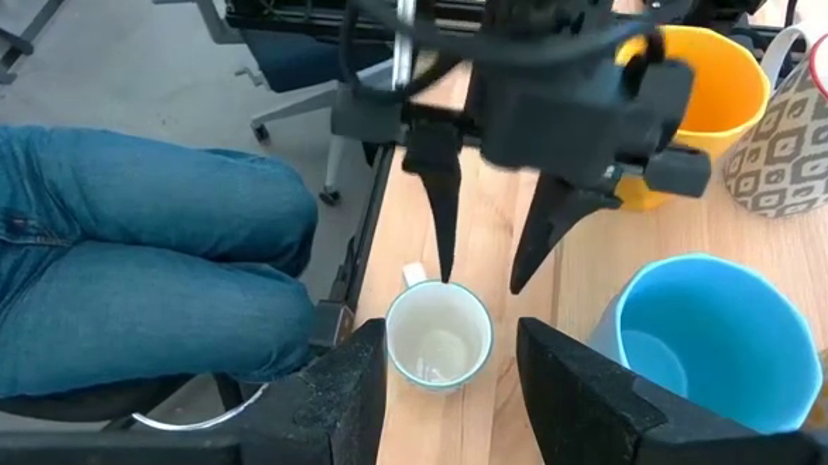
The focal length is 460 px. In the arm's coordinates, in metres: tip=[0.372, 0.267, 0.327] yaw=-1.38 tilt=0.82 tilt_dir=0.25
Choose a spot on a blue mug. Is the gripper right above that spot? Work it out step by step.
Blue mug: at (701, 326)
Spot straight below the gripper: (446, 444)
Gap right in the picture: about 0.143 m
Gap up in the picture: about 0.049 m
Picture right, in the arm's axes = (cos(yaw), sin(yaw)) = (cos(-1.38), sin(-1.38)) = (0.190, -0.982)
Picture up, in the arm's axes = (-sin(yaw), cos(yaw)) = (0.982, 0.190)
Move = gap right * picture right + gap up * picture up = 0.143 * (0.190, -0.982) + 0.049 * (0.982, 0.190) = (0.075, -0.131) m
New position = tip + move = (0.372, 0.267) + (0.075, -0.131) = (0.447, 0.136) m
Distance to move = sqrt(0.075^2 + (-0.131)^2) = 0.151 m
Lined up (within 0.02 m)? 0.151 >= 0.02, so no
